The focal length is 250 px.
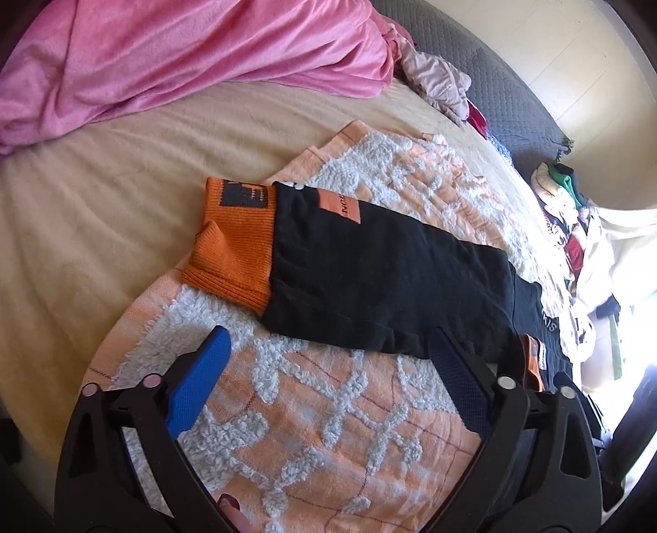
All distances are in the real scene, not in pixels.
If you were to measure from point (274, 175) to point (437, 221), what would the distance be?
19.2 cm

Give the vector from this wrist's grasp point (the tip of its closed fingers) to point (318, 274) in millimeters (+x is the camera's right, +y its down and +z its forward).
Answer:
(-6, -26, 31)

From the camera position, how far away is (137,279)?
0.360 feet

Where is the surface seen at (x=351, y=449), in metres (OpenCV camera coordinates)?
(0.013, 0.106, 0.113)

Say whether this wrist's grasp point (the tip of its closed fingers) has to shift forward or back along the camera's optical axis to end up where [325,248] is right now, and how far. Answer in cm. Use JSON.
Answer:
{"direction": "forward", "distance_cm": 4.3}

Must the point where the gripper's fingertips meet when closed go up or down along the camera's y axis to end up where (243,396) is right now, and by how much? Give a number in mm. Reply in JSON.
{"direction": "down", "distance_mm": 31}

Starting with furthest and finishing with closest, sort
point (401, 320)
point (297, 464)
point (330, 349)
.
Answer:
point (401, 320) → point (330, 349) → point (297, 464)

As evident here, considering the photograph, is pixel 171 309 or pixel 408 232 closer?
pixel 171 309

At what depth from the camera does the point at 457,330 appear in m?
0.20

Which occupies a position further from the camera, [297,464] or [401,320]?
[401,320]

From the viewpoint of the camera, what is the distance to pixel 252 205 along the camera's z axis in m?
0.16

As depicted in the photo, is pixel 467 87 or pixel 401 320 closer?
pixel 401 320

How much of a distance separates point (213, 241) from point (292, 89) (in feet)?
1.00

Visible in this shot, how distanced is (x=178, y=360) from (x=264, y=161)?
0.584 feet

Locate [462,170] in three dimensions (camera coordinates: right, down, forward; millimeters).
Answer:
(276, -185, 442)

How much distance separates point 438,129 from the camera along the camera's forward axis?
2.021 feet

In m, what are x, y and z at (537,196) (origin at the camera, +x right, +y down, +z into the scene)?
(1.547, -0.482, 1.349)

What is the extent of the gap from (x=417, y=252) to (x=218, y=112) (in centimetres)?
24.4

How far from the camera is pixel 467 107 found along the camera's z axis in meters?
0.87

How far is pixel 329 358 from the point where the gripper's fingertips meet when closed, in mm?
25

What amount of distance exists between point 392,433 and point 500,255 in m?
0.27

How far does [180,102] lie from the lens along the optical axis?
0.643 feet

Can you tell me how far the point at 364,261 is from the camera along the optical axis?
18.4cm

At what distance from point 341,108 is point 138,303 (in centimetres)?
37.9

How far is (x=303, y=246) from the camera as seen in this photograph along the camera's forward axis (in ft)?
0.55

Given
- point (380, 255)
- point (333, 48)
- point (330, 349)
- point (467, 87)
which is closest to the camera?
point (330, 349)

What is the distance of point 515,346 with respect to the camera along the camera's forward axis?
0.21m
